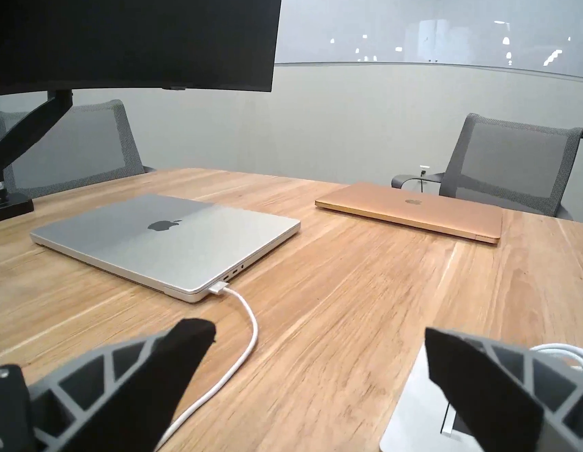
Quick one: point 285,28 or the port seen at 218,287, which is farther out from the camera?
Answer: point 285,28
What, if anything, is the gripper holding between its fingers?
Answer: The gripper is not holding anything between its fingers.
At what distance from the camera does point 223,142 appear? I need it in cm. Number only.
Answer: 273
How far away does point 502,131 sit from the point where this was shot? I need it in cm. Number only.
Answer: 110
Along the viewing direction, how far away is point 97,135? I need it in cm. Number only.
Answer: 112
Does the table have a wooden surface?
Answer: Yes
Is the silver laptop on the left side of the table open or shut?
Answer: Shut
